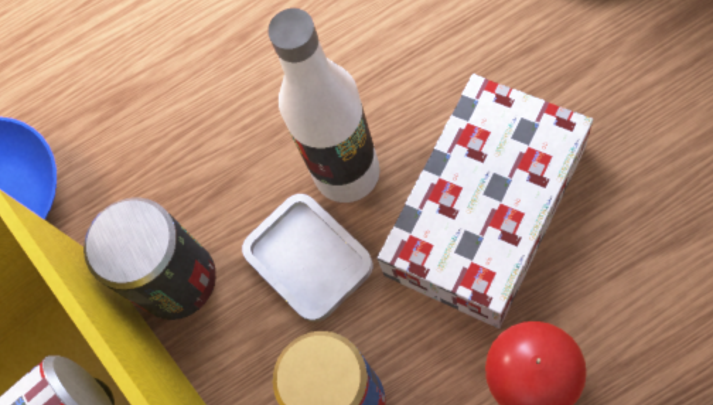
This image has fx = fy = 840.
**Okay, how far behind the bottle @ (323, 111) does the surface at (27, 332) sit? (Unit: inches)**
Approximately 5.5 inches.

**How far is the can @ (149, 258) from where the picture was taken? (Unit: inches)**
Approximately 24.8 inches.

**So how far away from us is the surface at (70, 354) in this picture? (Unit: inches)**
Approximately 28.5 inches.

